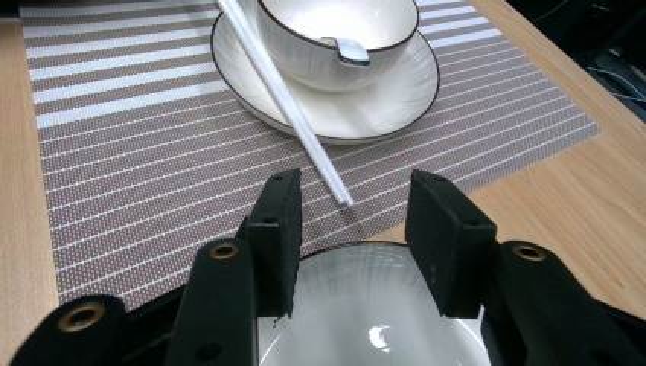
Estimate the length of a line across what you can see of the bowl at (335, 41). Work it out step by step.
Actual span ≈ 9.2 cm
Edges: (265, 45), (406, 45)
Span in the image = 406 - 265 = 141 px
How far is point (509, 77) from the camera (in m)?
0.34
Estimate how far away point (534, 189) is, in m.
0.27
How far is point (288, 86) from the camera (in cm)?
26.2
